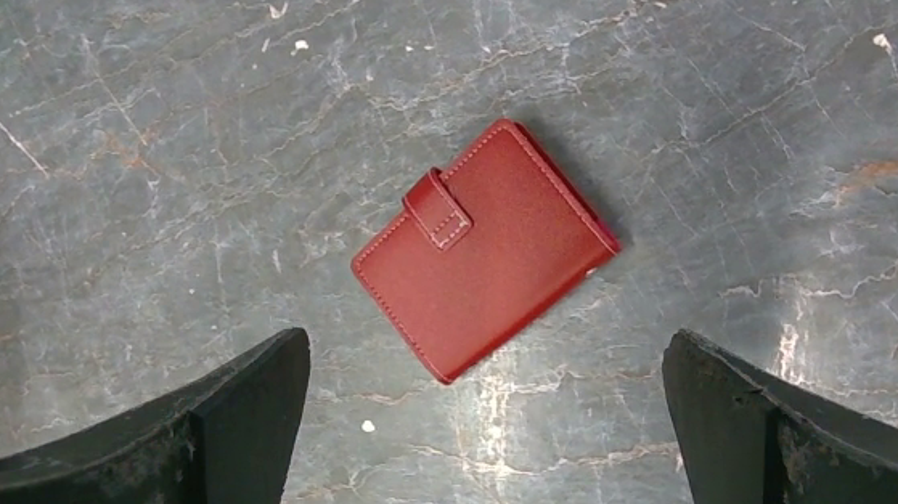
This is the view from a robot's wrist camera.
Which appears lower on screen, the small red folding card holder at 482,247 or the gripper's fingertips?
the gripper's fingertips
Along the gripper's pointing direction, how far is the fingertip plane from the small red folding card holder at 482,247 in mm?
103 mm
